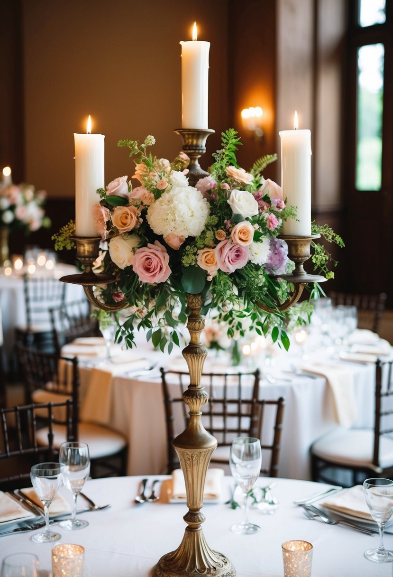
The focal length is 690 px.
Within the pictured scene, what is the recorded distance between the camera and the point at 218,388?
3305 mm

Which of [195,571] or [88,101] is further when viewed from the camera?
[88,101]

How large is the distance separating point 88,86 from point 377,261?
4.38 m

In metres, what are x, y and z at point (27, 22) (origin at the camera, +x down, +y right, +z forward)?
(-3.52, -2.23, 9.09)

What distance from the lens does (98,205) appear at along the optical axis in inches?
56.3

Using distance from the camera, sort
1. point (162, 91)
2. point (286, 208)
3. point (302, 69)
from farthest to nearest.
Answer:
point (162, 91), point (302, 69), point (286, 208)

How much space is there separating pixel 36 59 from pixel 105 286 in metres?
8.37

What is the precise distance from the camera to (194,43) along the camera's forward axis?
1.45 meters

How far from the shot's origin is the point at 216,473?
2.00 metres

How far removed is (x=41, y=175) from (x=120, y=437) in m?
6.40

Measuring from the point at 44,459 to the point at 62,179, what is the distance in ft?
19.5

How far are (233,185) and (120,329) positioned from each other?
0.40 m

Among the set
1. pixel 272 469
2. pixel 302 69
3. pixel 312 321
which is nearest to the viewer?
pixel 272 469

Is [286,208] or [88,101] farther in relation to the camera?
[88,101]

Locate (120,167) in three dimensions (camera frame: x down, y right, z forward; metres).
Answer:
(-1.39, -0.88, 7.90)

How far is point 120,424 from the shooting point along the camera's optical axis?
3.60 m

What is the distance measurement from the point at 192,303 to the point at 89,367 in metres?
2.33

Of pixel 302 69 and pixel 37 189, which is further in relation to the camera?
pixel 37 189

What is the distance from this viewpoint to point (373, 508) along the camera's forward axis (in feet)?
5.04

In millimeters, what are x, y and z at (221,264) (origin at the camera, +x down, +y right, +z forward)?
(-46, 48, 1330)

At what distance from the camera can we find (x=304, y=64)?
6.64 m

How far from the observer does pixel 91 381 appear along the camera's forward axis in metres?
3.65

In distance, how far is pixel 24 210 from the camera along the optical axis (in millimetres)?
7168
